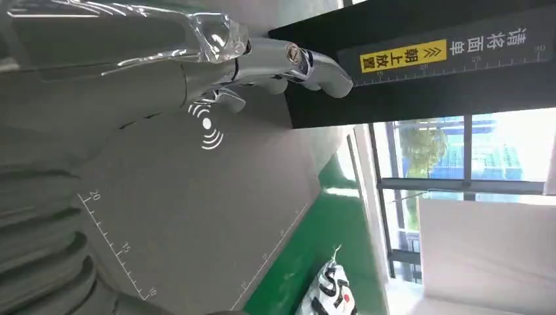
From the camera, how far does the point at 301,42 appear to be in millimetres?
376

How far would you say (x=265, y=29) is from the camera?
0.433 m

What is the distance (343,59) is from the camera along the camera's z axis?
1.166 feet

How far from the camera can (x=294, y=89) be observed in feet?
1.369

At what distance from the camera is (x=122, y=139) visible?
233mm
